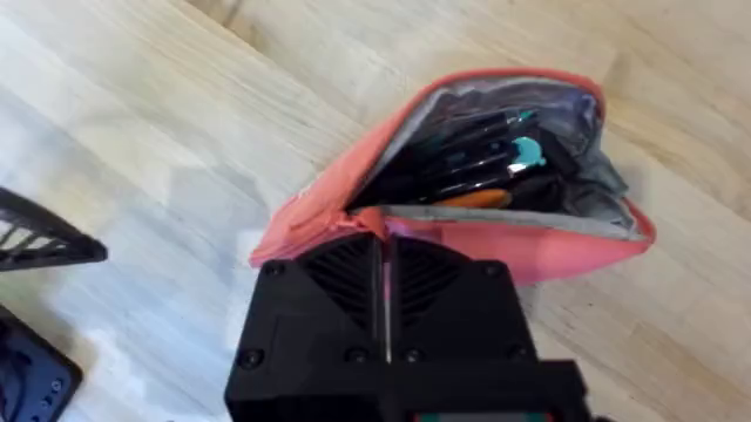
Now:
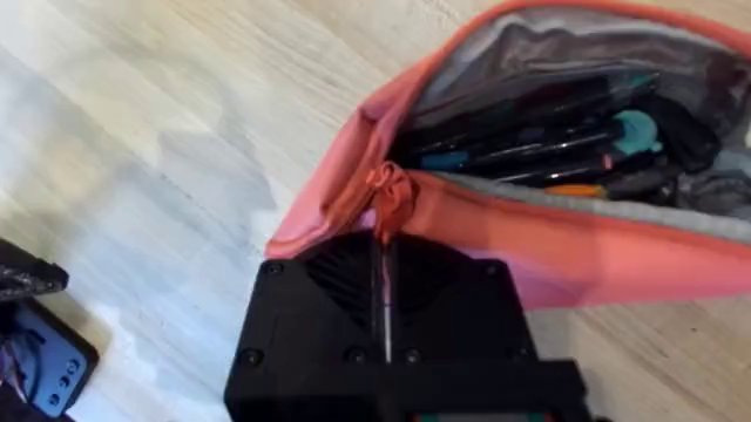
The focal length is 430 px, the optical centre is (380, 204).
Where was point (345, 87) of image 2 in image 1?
[314, 126]
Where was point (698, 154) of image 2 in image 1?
[568, 162]
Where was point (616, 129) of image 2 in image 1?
[514, 150]
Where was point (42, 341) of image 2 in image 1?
[29, 362]
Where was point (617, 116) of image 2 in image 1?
[514, 142]
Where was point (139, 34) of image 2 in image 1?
[145, 88]
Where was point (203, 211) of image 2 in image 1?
[192, 231]
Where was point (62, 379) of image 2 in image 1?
[45, 399]
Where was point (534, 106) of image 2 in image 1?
[454, 132]
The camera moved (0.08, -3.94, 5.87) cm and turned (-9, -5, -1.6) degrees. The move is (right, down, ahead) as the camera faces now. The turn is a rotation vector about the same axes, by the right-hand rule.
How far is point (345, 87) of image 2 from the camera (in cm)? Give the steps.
Match in image 1: (314, 126)
Lens distortion: small
Corrected for the turn = (314, 126) rotated by (9, 5, 1.6) degrees = (353, 53)
Disparity in y = 53 - 87 = -34 px
Pixels from centre = 53 - 204 = -151 px
Depth = (focal length × move down - pixels from centre × move ahead) / disparity = (430 × (-3.94) - (-151) × 5.87) / (-34) = (-1694.2 - (-886.37)) / (-34) = -807.83 / (-34) = 23.8 cm
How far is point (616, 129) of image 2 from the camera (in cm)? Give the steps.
Match in image 1: (514, 150)
Lens distortion: small
Corrected for the turn = (514, 150) rotated by (9, 5, 1.6) degrees = (564, 81)
Disparity in x = 564 - 616 = -52 px
Pixels from centre = 564 - 380 = 184 px
Depth = (focal length × move right - pixels from centre × move ahead) / disparity = (430 × 0.08 - 184 × 5.87) / (-52) = (34.4 - 1080.08) / (-52) = -1045.68 / (-52) = 20.1 cm
